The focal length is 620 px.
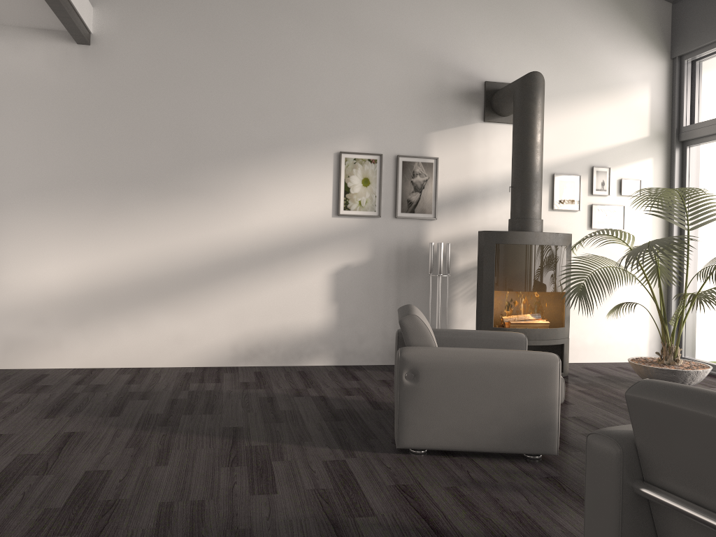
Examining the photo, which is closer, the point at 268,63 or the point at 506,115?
the point at 268,63

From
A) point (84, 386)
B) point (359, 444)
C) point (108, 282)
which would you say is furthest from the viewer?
point (108, 282)

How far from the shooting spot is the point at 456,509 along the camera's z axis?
2521 mm

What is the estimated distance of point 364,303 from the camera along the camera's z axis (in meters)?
5.63

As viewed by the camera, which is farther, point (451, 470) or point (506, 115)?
point (506, 115)

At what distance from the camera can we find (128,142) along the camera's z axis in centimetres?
522

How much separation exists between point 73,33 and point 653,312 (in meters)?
5.88

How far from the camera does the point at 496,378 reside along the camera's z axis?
314 centimetres

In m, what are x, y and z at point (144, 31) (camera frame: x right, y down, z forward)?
(-1.81, -1.81, 5.25)

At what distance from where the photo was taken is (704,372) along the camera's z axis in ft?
15.8

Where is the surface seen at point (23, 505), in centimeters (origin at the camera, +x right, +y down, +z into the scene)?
(-132, 103, 245)

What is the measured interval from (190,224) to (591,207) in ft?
12.5

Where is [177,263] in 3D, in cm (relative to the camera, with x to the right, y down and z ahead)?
(-154, 16, 530)

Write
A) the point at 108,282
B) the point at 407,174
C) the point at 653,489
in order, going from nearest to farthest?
the point at 653,489
the point at 108,282
the point at 407,174

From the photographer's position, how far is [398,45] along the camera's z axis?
5.70 metres

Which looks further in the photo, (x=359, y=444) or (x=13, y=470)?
(x=359, y=444)

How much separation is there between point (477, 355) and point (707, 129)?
4.12 metres

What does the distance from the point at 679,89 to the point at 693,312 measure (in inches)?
88.2

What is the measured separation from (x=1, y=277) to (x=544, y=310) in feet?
15.1

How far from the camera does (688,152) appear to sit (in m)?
6.16

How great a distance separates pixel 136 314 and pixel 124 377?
61cm

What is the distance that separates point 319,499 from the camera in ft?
8.47

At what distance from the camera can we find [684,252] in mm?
6146
